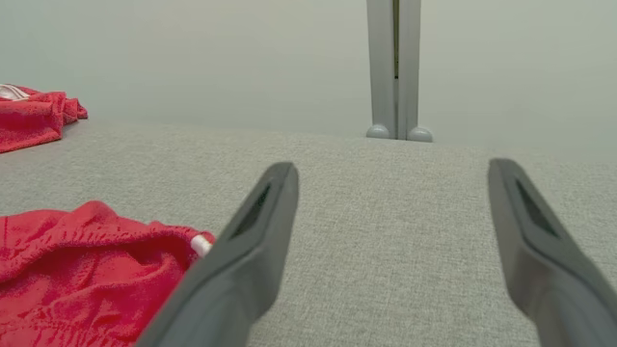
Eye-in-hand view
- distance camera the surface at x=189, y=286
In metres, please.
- 0.080 metres or so.
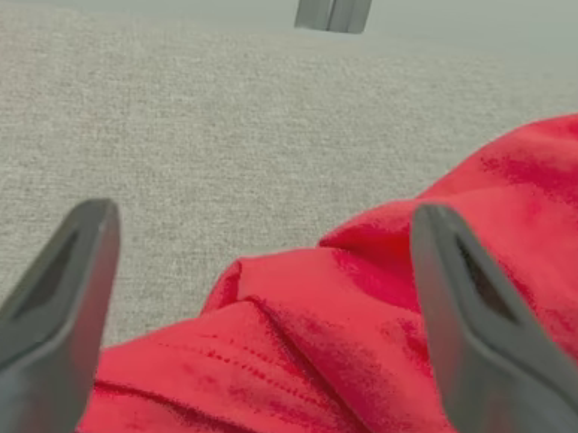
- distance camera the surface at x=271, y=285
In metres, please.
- 0.183 metres or so.
